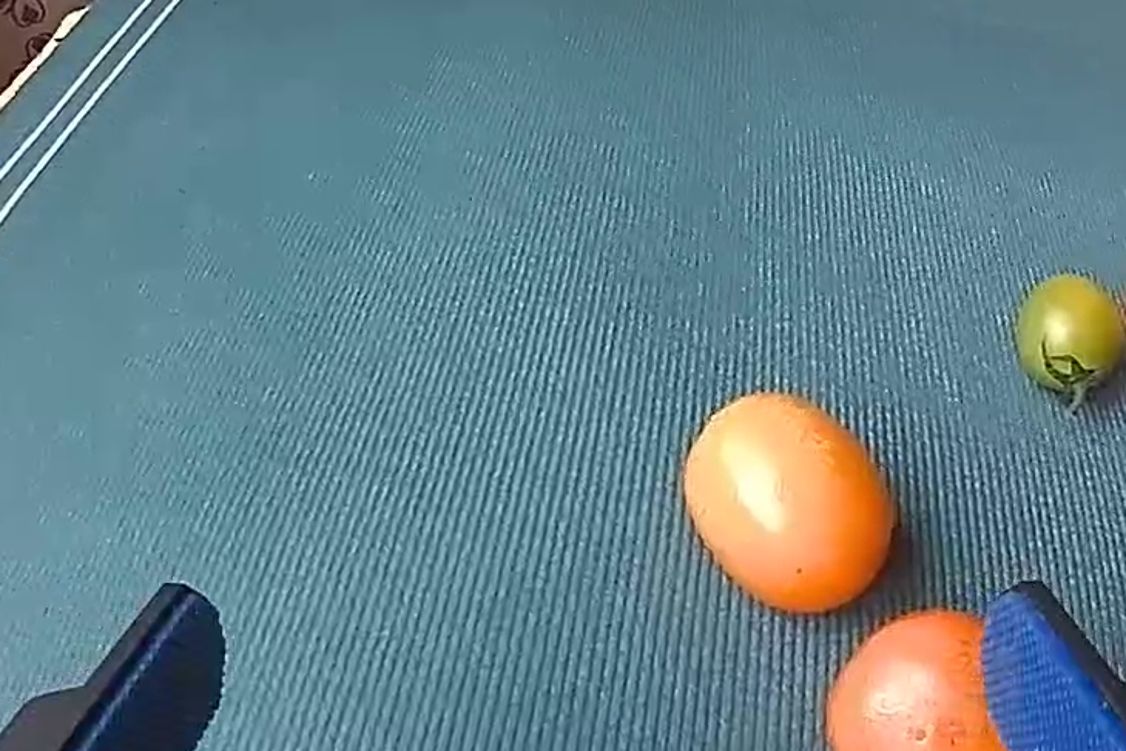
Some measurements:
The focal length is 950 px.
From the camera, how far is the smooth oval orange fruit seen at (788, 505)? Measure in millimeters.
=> The camera is 167 mm from the smooth oval orange fruit seen at (788, 505).
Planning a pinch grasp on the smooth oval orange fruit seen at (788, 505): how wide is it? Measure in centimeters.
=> That'd be about 4.4 cm.
